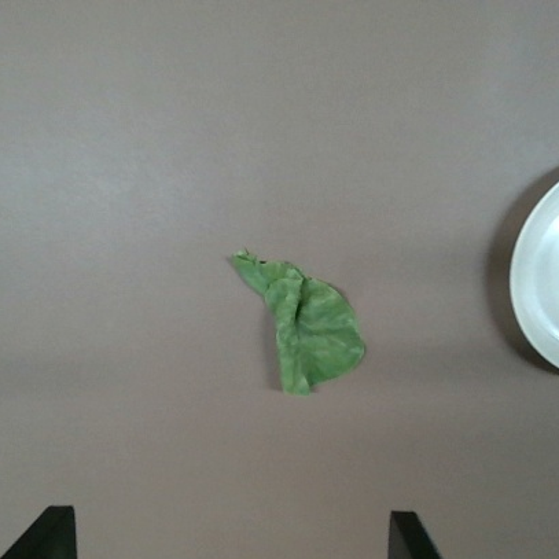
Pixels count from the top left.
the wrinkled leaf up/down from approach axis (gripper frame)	3.0 cm up
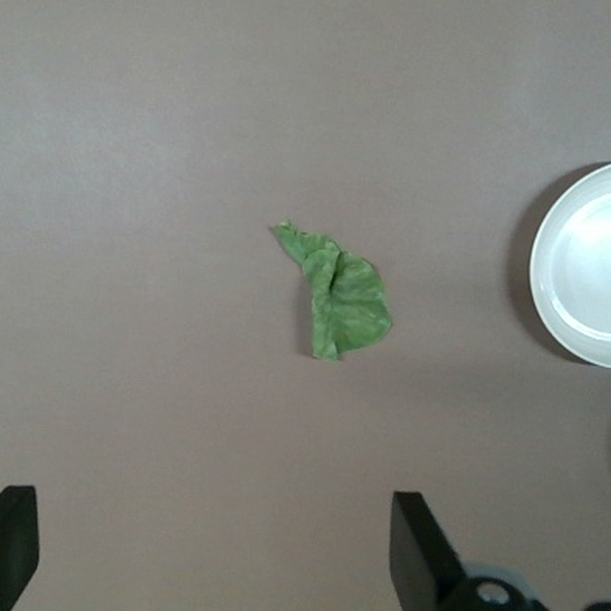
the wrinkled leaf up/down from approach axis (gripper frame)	0.5 cm up
